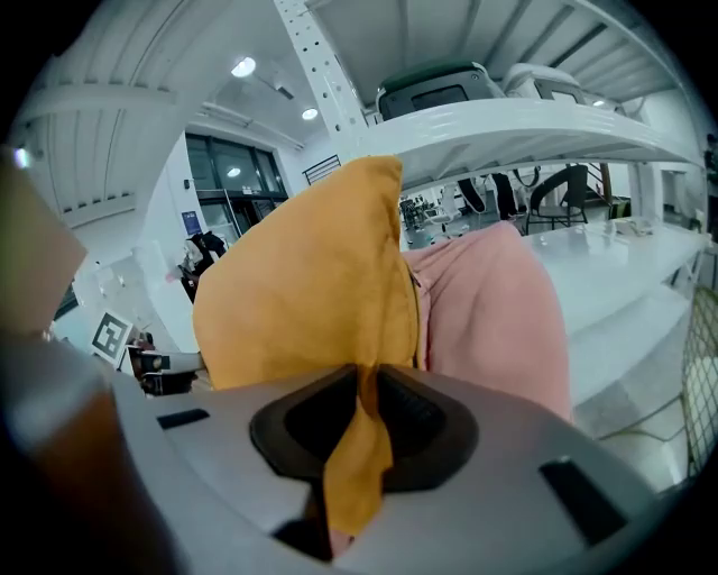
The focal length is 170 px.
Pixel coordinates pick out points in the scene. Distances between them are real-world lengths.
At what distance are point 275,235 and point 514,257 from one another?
216 mm

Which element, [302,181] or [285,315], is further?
[302,181]

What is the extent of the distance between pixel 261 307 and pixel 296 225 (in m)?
0.060

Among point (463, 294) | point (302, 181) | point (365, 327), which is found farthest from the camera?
point (302, 181)

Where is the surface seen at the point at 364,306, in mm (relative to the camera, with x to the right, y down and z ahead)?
(-1, 14, 108)

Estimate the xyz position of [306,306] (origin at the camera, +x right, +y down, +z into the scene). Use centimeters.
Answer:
(-3.7, 1.4, 10.4)

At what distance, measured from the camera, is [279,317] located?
10.1cm

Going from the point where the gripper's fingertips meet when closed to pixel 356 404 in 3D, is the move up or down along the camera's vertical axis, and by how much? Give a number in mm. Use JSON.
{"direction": "down", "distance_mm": 27}

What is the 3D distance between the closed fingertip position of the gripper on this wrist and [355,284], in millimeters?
53

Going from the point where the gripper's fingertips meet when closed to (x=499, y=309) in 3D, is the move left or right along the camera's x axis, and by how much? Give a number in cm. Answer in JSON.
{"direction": "right", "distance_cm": 13.0}

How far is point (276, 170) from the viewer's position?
5.021 meters

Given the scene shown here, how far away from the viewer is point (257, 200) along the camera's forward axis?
4.168 meters

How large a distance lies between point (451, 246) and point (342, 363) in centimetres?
18.4

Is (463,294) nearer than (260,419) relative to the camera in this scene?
No

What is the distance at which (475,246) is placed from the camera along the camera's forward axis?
0.176 meters

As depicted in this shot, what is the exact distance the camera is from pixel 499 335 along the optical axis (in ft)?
0.404

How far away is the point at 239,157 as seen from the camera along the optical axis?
3638 mm

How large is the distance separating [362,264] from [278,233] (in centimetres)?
6.4

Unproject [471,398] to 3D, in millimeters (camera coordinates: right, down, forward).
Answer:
(46, 49, 58)

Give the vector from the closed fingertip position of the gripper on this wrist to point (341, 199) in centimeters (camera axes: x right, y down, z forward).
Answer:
(-1.0, -11.3, 0.5)

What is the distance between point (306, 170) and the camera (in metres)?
5.594

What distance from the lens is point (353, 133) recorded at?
0.541 feet

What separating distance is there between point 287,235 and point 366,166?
7.9 cm

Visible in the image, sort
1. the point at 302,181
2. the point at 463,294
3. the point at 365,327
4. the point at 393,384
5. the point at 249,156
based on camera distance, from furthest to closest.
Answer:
the point at 302,181
the point at 249,156
the point at 463,294
the point at 365,327
the point at 393,384

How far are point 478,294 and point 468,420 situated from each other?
13.5 cm

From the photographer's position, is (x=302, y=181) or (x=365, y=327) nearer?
(x=365, y=327)

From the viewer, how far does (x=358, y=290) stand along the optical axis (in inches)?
4.25
